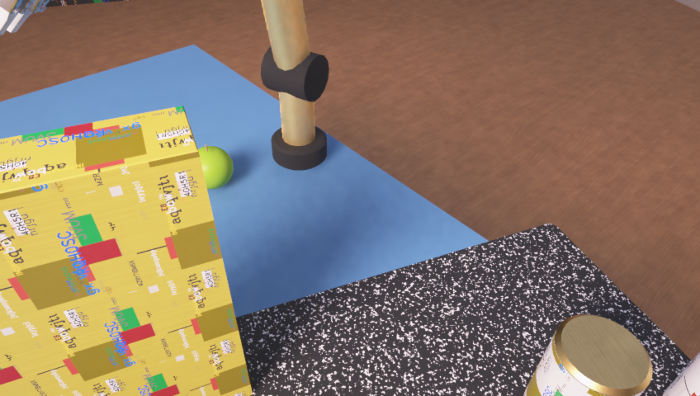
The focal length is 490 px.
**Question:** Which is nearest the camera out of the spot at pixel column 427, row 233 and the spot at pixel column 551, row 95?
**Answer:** The spot at pixel column 427, row 233.

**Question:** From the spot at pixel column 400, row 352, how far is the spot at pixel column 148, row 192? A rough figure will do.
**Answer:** 33 cm.

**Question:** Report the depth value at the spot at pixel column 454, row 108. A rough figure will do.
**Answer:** 236 cm.

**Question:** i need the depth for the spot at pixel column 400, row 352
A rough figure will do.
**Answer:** 51 cm.

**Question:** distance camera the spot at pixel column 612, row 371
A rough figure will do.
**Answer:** 38 cm.

